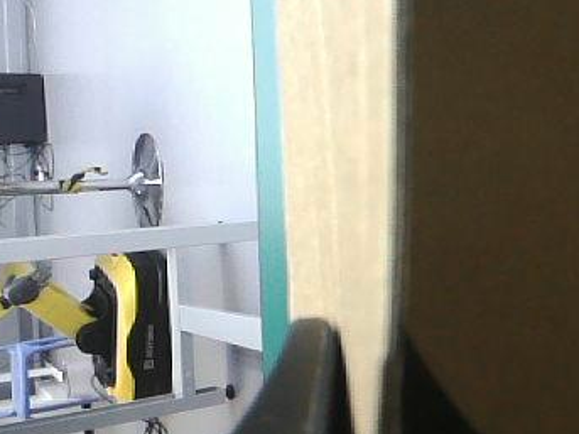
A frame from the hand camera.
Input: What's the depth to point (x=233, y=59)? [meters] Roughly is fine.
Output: The depth is 2.4 metres.
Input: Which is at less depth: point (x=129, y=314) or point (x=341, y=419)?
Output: That would be point (x=341, y=419).
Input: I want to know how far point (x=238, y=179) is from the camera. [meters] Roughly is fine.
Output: Close to 2.4 metres.
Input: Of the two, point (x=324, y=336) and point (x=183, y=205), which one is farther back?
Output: Point (x=183, y=205) is further.
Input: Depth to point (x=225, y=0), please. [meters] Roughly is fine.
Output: Somewhere near 2.4 metres.
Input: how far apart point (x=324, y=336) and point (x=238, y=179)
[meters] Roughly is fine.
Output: Approximately 2.3 metres.
